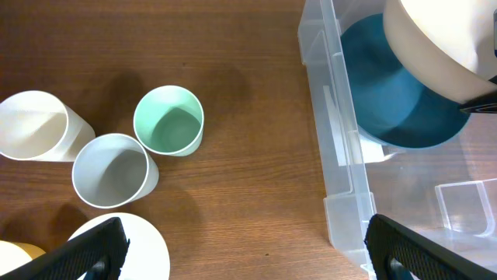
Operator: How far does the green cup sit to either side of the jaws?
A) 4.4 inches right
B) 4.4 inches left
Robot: B
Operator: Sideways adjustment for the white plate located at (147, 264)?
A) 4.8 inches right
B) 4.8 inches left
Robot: B
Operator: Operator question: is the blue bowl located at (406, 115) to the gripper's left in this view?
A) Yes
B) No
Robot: B
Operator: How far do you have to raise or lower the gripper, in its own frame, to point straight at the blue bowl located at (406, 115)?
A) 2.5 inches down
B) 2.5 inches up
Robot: A
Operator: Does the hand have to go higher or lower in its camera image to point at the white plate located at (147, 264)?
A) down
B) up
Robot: A
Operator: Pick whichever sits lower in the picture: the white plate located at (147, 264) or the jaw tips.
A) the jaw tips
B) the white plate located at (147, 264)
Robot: B
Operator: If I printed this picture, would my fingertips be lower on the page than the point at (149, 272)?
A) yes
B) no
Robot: B
